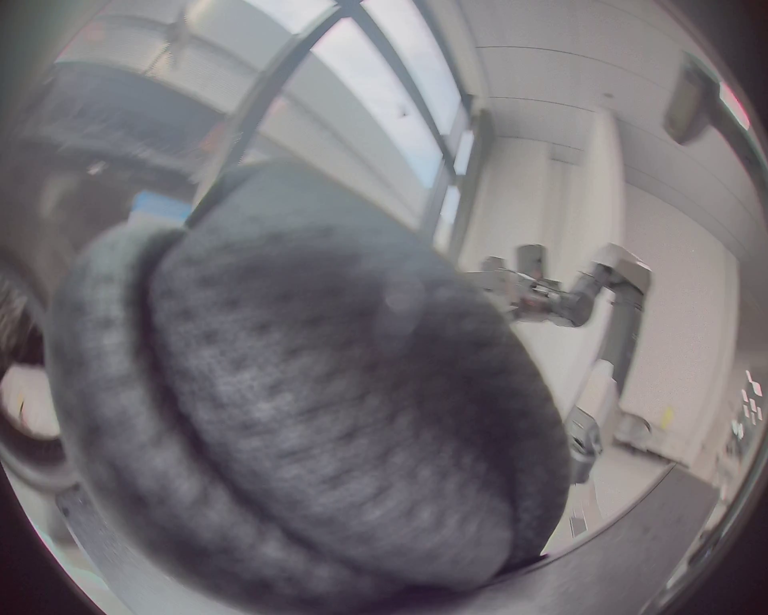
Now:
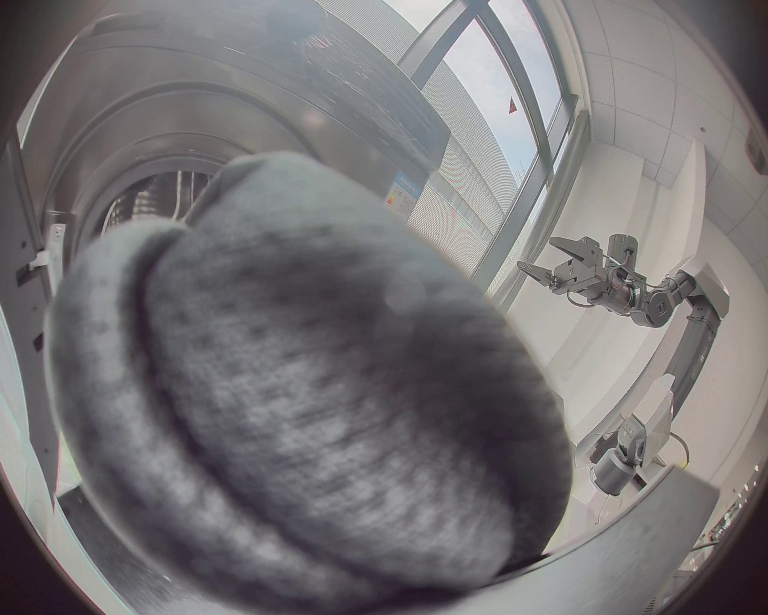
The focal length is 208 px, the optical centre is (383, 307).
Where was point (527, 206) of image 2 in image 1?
[441, 211]
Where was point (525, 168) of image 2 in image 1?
[432, 173]
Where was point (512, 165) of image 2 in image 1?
[416, 172]
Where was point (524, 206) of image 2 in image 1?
[437, 211]
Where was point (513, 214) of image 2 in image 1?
[427, 221]
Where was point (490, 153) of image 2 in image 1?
[388, 161]
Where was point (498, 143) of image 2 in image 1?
[396, 150]
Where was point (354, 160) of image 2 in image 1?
out of view
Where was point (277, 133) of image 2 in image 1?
out of view
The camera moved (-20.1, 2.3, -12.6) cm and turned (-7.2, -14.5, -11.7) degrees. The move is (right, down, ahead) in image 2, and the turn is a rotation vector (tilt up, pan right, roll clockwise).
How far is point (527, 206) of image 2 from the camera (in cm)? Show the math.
Same point in image 1: (441, 211)
Lens distortion: too large to triangulate
Estimated depth ~ 149.6 cm
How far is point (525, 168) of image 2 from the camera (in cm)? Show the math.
Same point in image 1: (432, 173)
Lens distortion: too large to triangulate
Estimated depth ~ 135.9 cm
